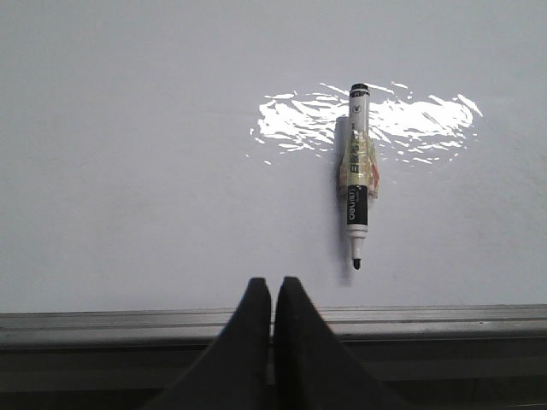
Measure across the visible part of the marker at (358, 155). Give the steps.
True size ≈ 13.0 cm
Edges: (351, 257), (363, 84)
Apparent size = √((363 − 351)² + (257 − 84)²) = 173 px
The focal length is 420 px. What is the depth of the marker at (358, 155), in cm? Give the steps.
Depth = focal length × true size ÷ apparent size = 420 × 13.0 ÷ 173 = 31.6 cm
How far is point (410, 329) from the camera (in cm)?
28.5
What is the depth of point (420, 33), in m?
0.379
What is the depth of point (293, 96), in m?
0.346
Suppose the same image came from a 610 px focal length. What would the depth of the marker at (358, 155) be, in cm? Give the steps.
Depth = focal length × true size ÷ apparent size = 610 × 13.0 ÷ 173 = 45.8 cm
